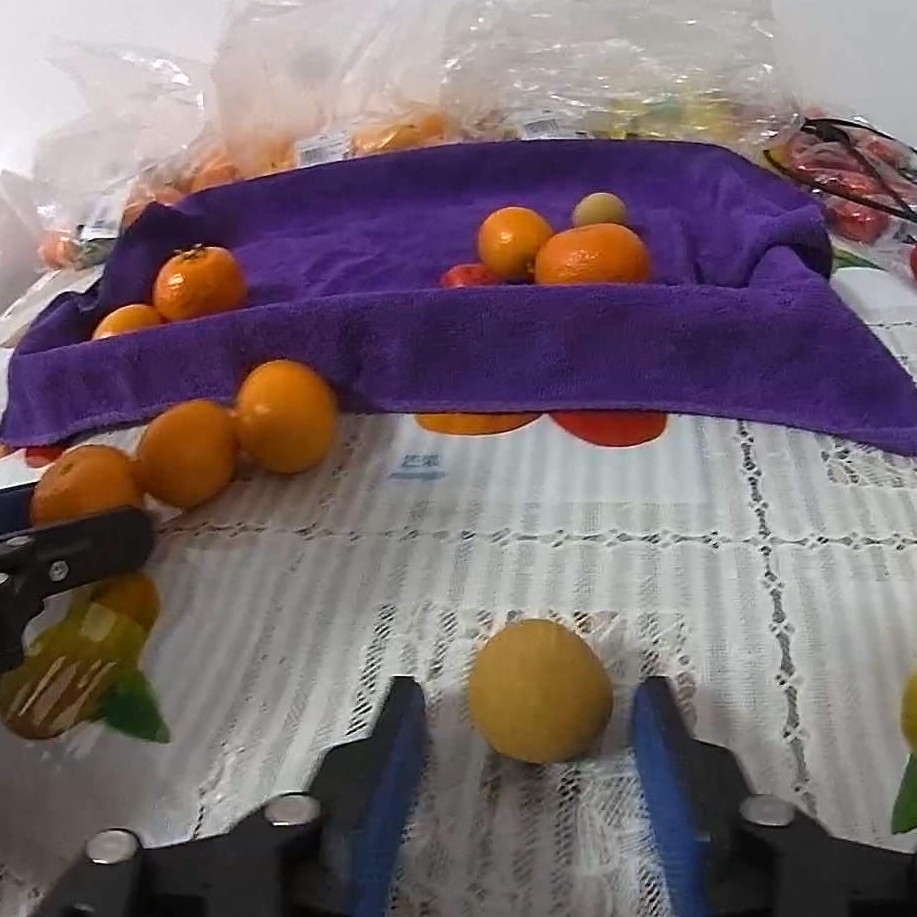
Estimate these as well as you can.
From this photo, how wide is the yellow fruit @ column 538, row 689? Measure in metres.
Best guess: 0.028 metres.
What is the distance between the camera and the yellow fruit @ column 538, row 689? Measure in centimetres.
10.7 centimetres or so.
